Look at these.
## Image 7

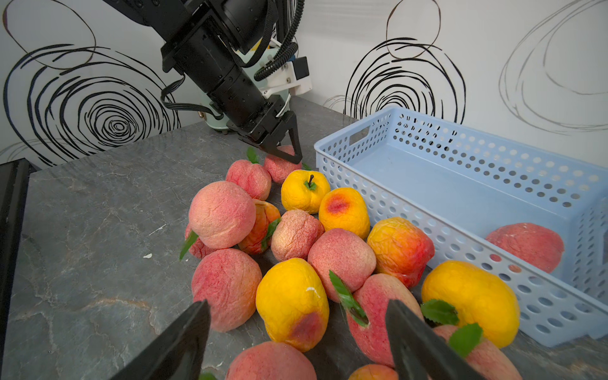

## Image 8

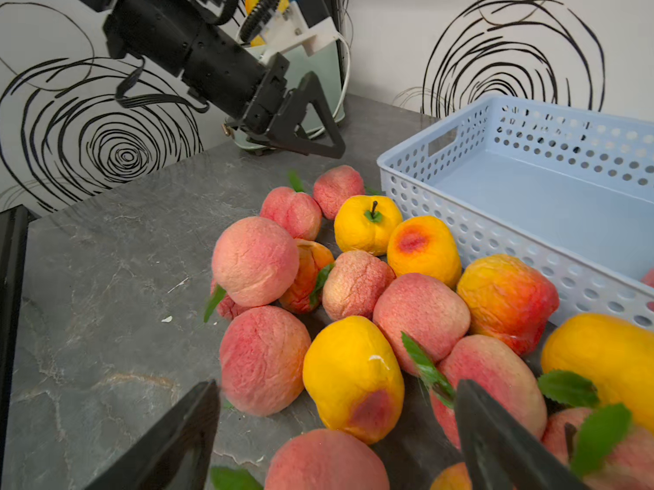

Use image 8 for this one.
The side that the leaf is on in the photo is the right.
